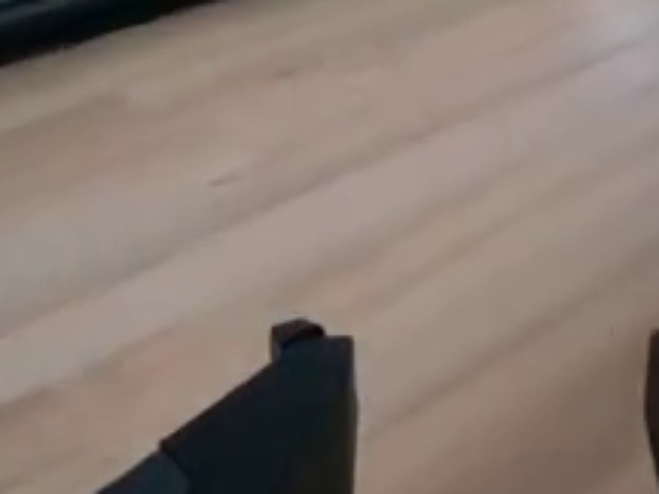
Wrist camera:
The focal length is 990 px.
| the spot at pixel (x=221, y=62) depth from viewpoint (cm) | 40.8 |
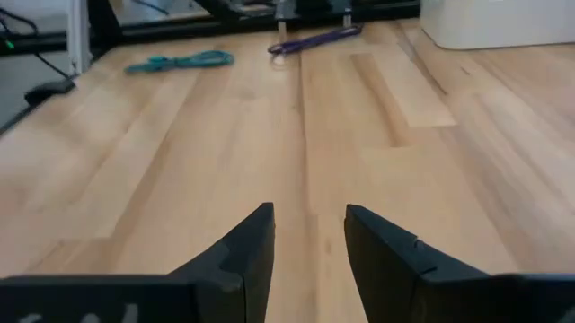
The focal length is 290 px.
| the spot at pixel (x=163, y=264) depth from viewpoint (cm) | 18.2 |
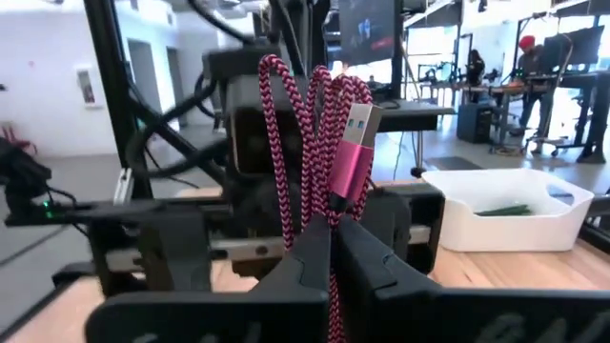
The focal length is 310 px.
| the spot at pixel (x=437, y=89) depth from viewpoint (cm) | 467.3 |
